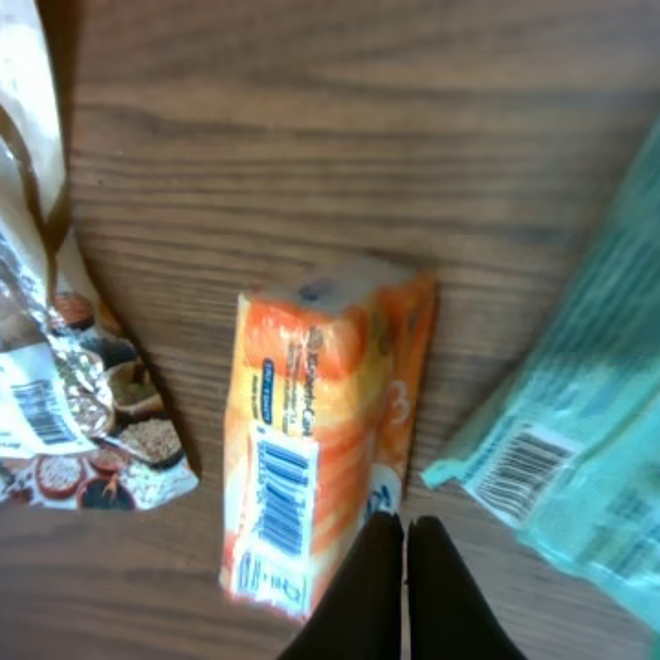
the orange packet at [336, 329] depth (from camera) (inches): 4.4
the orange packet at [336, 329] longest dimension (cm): 7.9
